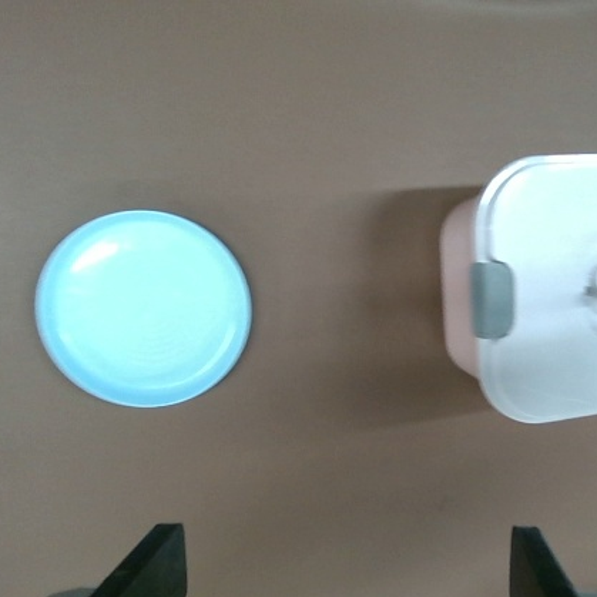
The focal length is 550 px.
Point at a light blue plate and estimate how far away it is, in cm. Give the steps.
Pixel: (141, 295)
Edge pixels: (36, 309), (251, 309)
Size in pixels = 251 - 36 = 215 px
Physical size ≈ 18.9 cm
Distance = focal length * physical size / size in pixels = 550 * 18.9 / 215 = 48.3 cm
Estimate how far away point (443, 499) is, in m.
0.663
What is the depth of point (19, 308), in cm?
49.9
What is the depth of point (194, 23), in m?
0.506
